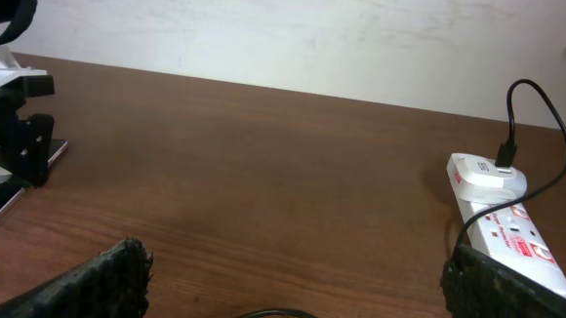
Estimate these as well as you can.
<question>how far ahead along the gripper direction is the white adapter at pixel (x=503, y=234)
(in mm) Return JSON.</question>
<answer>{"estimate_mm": 168}</answer>
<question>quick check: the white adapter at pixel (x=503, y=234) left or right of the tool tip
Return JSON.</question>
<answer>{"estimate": "right"}</answer>
